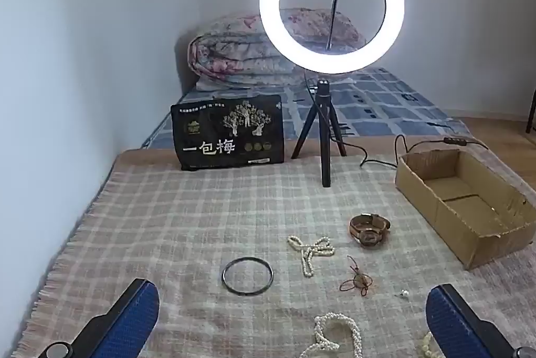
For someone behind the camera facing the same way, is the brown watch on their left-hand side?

No.

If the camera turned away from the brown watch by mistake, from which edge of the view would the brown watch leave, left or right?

Right.

